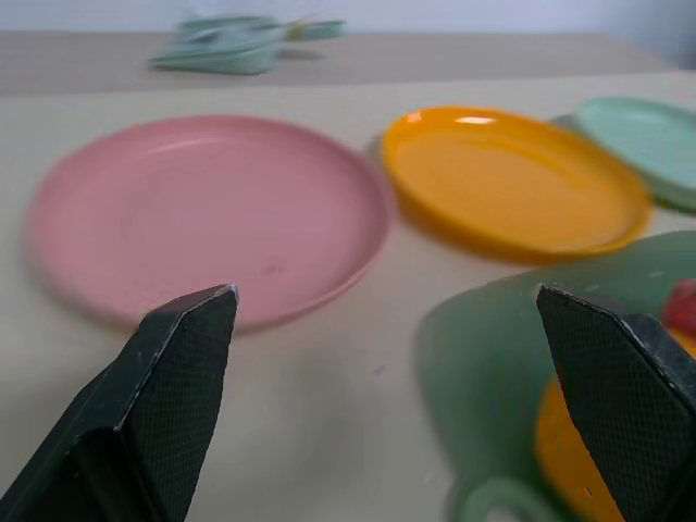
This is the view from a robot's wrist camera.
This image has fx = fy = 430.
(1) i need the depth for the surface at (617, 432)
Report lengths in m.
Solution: 0.071
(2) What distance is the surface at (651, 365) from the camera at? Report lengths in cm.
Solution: 6.4
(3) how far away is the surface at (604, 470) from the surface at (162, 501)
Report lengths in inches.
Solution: 2.9
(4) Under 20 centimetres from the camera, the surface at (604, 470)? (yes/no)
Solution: yes
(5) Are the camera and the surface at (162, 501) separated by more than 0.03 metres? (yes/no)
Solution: yes
